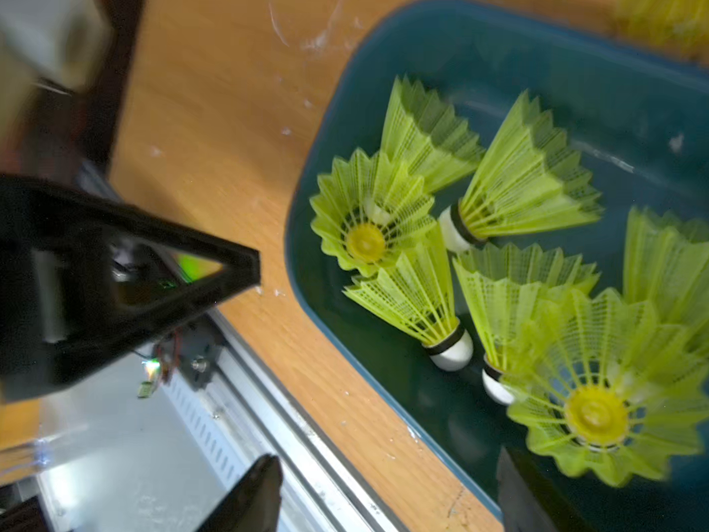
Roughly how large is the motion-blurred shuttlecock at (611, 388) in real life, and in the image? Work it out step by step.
Physical size ~ 6.4 cm
Endpoints: (580, 474), (644, 302)
Size in pixels = sqrt((644 - 580)**2 + (474 - 302)**2) = 184 px
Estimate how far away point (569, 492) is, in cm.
16.9
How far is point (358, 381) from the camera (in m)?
0.255
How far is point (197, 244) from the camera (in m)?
0.134
